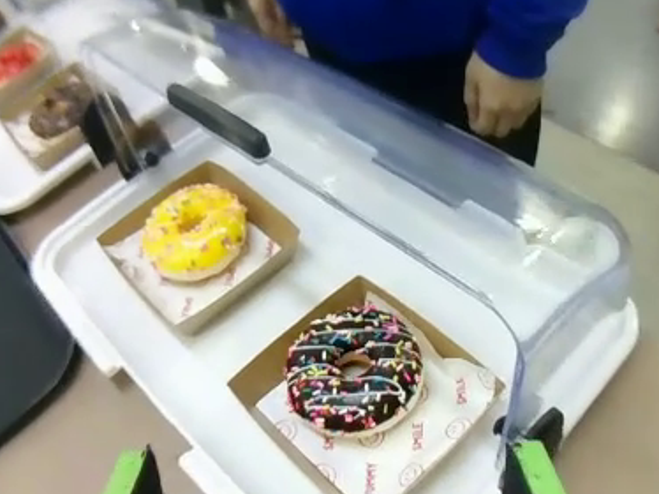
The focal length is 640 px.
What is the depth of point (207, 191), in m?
0.541
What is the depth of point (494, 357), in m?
0.449
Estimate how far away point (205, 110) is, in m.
0.347
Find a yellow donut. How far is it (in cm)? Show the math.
Pixel: (192, 237)
Endpoints: (157, 270), (233, 194)
Size in the image = √((233 - 157)² + (270 - 194)²) = 107 px
True size ≈ 9.1 cm
Distance from the camera = focal length × true size / size in the image = 640 × 9.1 / 107 = 54.4 cm
